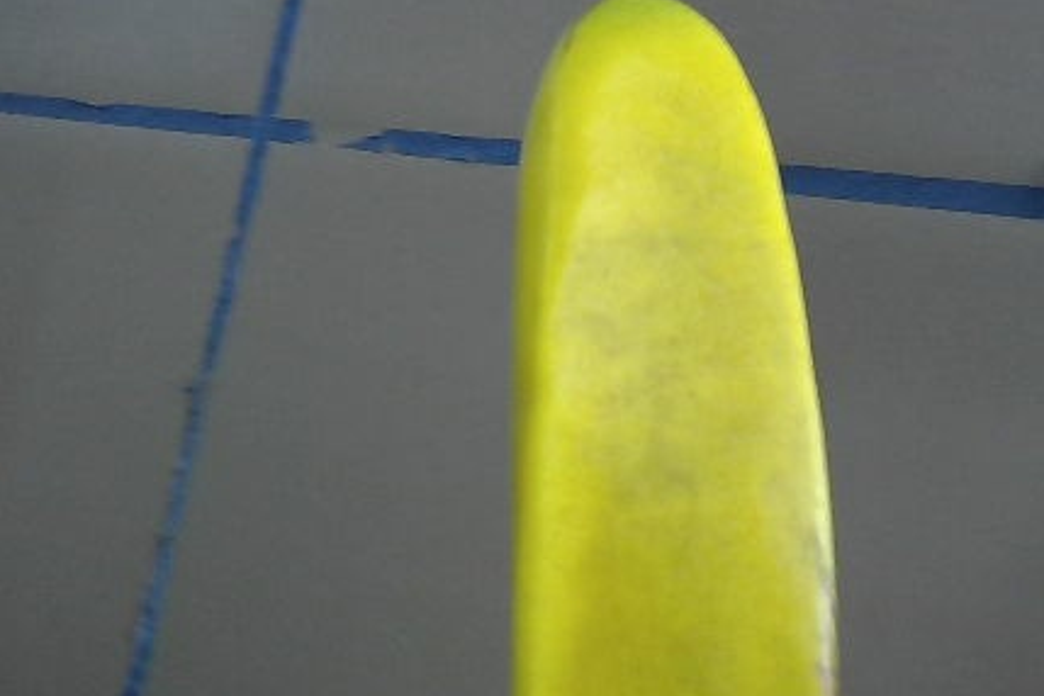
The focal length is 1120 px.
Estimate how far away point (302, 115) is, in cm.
47.6
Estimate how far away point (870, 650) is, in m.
0.35
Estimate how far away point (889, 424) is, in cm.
35.5
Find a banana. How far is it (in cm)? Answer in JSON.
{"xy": [675, 553], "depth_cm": 10.8}
